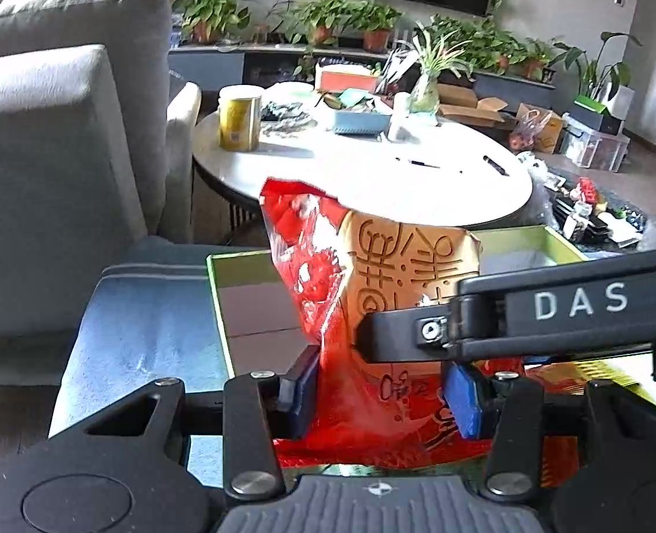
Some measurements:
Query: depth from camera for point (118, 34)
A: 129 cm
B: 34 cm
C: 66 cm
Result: B
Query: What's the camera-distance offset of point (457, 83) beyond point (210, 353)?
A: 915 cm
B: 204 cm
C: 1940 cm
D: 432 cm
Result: B
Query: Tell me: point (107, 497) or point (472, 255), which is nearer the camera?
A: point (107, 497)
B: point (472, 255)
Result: A
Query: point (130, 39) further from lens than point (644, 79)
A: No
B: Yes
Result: A
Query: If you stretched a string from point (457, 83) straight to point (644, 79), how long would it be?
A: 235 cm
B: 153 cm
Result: A
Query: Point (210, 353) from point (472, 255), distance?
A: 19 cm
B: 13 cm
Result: A
